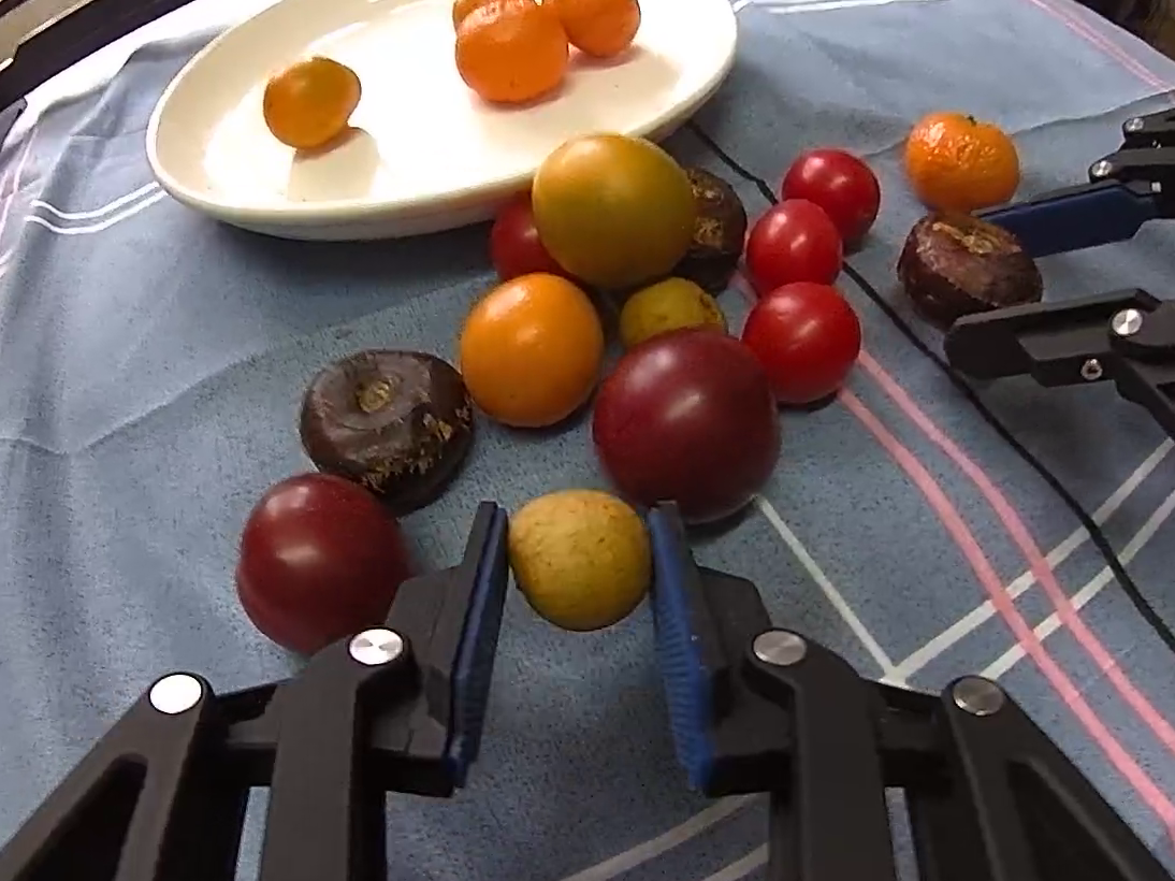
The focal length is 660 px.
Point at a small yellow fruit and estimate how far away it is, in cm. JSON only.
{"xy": [577, 561], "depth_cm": 10.6}
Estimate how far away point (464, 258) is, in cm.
20.5
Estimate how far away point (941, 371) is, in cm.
16.6
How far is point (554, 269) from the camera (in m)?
0.18
